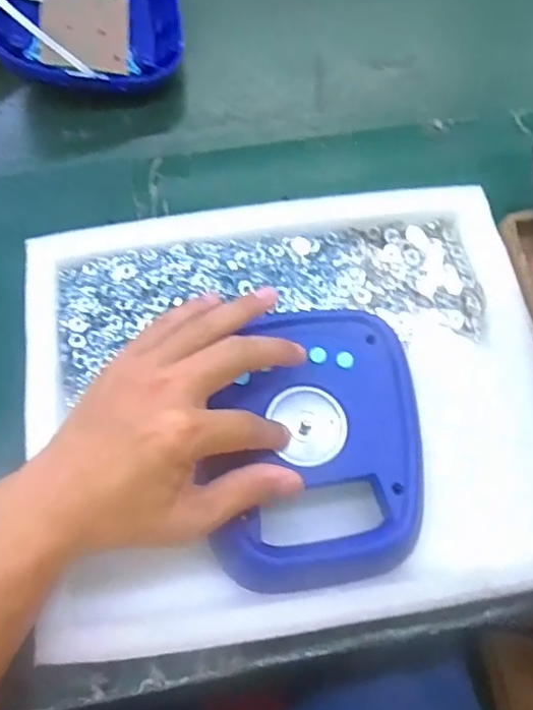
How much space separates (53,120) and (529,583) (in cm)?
53.2

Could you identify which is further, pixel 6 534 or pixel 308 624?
pixel 308 624

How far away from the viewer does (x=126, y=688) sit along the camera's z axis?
38.7 cm

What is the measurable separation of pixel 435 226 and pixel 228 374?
0.241m

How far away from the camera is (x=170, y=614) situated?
390 mm

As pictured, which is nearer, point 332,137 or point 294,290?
point 294,290

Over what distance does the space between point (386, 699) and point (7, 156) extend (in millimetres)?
578

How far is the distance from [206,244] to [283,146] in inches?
5.65

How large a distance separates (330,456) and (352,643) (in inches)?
4.86

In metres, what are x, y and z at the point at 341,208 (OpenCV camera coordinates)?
(0.059, -0.116, 0.485)

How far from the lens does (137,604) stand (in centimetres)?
39.1

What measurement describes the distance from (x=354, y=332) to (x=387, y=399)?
2.00 inches

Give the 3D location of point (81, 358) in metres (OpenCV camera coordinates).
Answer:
(-0.132, 0.002, 0.432)

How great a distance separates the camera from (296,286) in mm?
465

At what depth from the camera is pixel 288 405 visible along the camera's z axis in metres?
0.404

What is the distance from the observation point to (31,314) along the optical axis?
0.427m

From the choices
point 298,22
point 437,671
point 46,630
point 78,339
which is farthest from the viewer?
point 298,22

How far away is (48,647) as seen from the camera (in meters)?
0.357

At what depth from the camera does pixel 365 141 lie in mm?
551

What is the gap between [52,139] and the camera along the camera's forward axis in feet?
1.791

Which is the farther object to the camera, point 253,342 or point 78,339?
point 78,339

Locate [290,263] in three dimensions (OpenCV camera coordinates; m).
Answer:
(0.018, -0.070, 0.470)

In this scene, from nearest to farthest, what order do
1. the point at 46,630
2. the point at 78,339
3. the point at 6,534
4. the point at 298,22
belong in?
1. the point at 6,534
2. the point at 46,630
3. the point at 78,339
4. the point at 298,22
